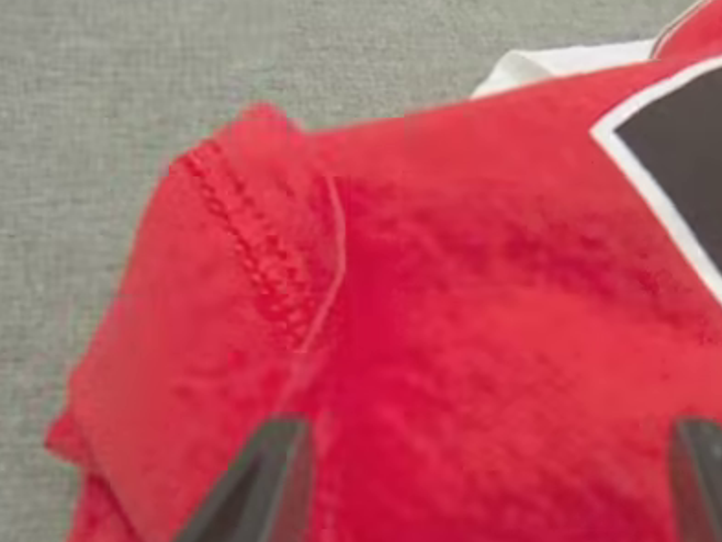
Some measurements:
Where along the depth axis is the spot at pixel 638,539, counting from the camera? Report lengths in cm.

About 11 centimeters from the camera.

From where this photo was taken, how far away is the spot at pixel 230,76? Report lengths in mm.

The depth is 242 millimeters.

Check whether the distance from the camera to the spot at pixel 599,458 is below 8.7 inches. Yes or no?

Yes.

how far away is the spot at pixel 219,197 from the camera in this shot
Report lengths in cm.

About 13 centimeters.

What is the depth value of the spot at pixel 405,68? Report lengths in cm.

Roughly 25 centimeters.

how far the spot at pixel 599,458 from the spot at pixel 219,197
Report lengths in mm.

They're about 65 millimeters apart.

